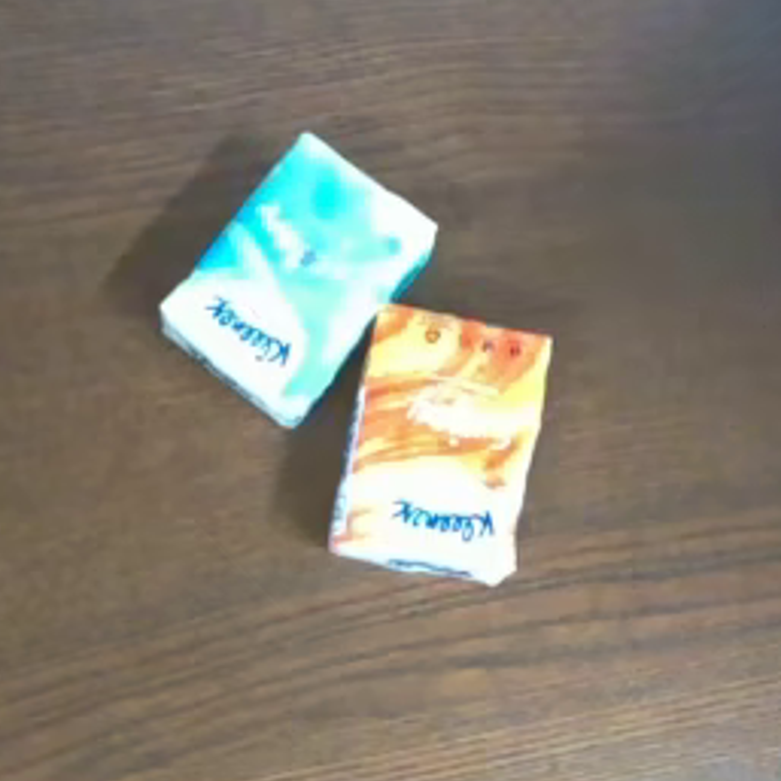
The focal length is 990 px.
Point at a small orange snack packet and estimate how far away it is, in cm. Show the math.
Pixel: (457, 369)
Edge pixels: (418, 570), (470, 320)
Size in the image = √((470 − 418)² + (570 − 320)²) = 255 px
Real size ≈ 7.6 cm
Depth = focal length × real size / size in the image = 990 × 7.6 / 255 = 29.5 cm
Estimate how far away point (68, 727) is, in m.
0.290
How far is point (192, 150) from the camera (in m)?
0.334
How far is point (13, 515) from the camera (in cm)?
30.2
